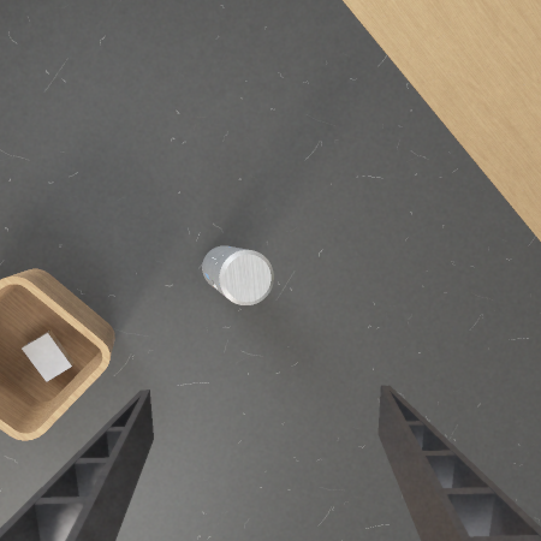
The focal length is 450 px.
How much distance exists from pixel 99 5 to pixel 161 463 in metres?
0.528

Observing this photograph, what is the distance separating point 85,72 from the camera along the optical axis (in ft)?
1.621

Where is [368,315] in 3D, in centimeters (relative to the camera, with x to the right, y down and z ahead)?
(13.3, 6.1, 61.3)

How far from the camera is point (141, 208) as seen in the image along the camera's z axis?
20.53 inches

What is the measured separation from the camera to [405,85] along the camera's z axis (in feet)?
1.964

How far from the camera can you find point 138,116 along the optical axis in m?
0.512

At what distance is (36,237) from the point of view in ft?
1.623

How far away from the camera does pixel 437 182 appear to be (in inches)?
24.56

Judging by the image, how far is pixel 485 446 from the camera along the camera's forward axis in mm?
686

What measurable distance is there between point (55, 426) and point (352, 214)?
1.440 feet

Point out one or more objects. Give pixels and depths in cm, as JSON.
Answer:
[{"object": "bin", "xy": [1, 361], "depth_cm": 49.3}, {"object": "block", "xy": [48, 355], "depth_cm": 49.0}, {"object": "can", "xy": [238, 274], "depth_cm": 42.2}]

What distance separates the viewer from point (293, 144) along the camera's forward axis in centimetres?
56.4

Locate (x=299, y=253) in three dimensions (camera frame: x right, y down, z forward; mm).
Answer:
(38, -22, 578)
